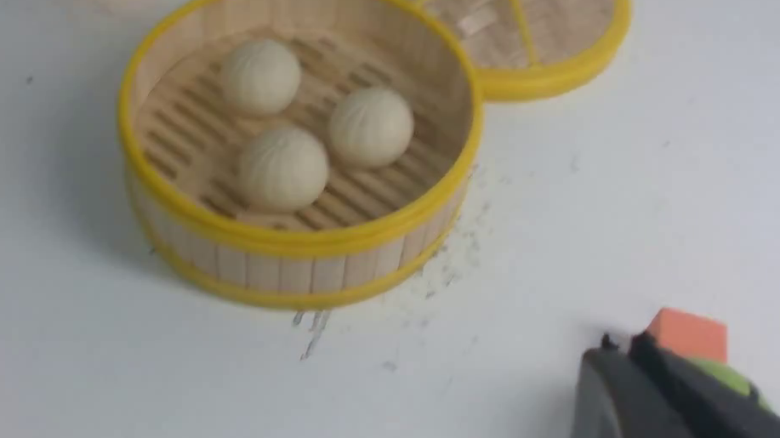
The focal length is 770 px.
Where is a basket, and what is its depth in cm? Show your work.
Location: (321, 257)
Edge pixels: (122, 142), (478, 142)
Apparent size = 478 - 122 = 356 px
True size ≈ 20.4 cm
Depth = focal length · true size / apparent size = 770 · 20.4 / 356 = 44.1 cm
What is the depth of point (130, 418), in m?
0.41
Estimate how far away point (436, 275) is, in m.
0.47
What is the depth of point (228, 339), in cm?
44.3
